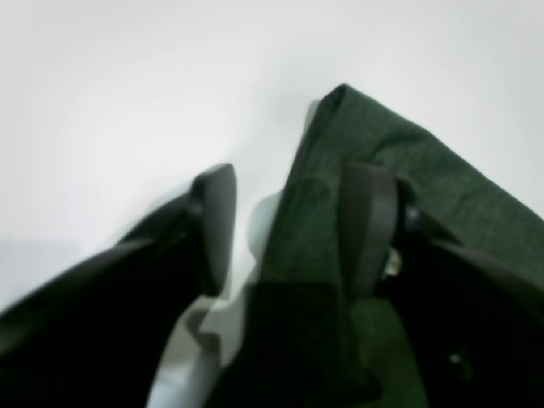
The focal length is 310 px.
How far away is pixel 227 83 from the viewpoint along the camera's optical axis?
13.6 cm

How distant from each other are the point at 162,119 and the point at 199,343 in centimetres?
9.0

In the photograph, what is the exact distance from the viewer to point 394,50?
0.157 metres

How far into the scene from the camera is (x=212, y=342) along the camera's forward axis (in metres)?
0.122

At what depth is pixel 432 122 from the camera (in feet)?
0.513

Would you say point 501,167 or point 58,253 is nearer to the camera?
point 58,253

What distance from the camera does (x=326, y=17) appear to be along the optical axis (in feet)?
0.493

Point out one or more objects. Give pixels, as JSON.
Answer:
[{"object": "T-shirt", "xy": [442, 192]}]

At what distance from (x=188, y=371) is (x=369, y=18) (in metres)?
0.183

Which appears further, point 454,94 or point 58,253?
point 454,94

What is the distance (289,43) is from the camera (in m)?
0.144

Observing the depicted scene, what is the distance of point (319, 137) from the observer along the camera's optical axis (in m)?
0.135

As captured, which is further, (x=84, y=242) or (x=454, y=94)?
(x=454, y=94)

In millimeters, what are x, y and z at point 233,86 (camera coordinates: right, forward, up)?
(-16, 136, 51)

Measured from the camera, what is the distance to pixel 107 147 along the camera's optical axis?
0.404 feet

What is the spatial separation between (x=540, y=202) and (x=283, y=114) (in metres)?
0.160

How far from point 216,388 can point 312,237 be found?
69 millimetres

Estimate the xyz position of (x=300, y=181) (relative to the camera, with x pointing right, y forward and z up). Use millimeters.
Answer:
(12, 130, 10)
